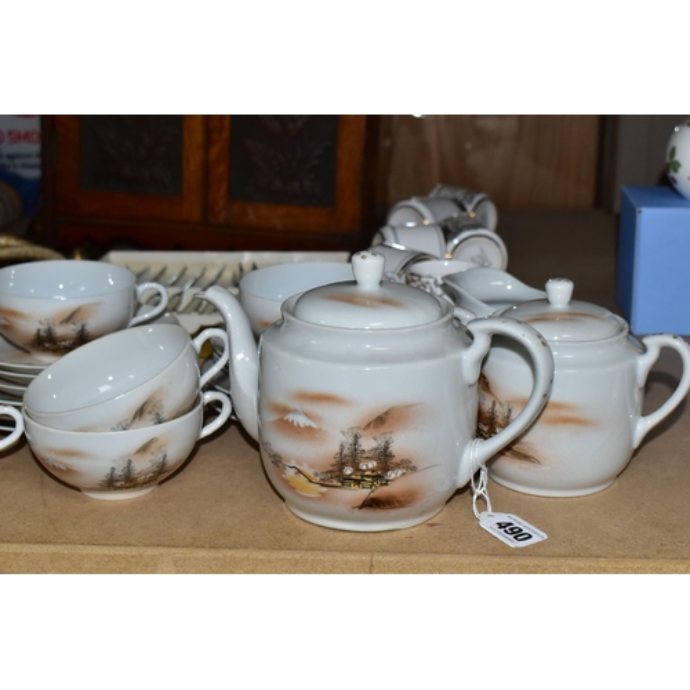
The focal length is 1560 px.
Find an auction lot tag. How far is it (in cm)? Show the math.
Pixel: (511, 529)
Edge pixels: (479, 518), (547, 538)
Span in the image = √((547 − 479)² + (538 − 518)²) = 71 px
True span ≈ 4.0 cm
Depth = focal length × true span / span in the image = 1560 × 4.0 / 71 = 87.9 cm
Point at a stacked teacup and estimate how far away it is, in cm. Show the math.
Pixel: (124, 409)
Edge pixels: (36, 456), (227, 356)
Span in the image = √((227 − 36)² + (456 − 356)²) = 216 px
True span ≈ 12.5 cm
Depth = focal length × true span / span in the image = 1560 × 12.5 / 216 = 90.3 cm
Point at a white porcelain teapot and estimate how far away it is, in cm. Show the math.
Pixel: (369, 398)
Edge pixels: (231, 381), (534, 417)
Span in the image = √((534 − 231)² + (417 − 381)²) = 305 px
True span ≈ 16.9 cm
Depth = focal length × true span / span in the image = 1560 × 16.9 / 305 = 86.4 cm
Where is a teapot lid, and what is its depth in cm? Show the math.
Pixel: (367, 300)
Edge pixels: (297, 300), (439, 301)
Span in the image = √((439 − 297)² + (301 − 300)²) = 142 px
True span ≈ 7.9 cm
Depth = focal length × true span / span in the image = 1560 × 7.9 / 142 = 86.8 cm
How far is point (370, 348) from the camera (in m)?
0.849
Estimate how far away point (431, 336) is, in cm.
86.2
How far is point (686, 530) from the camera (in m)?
0.898
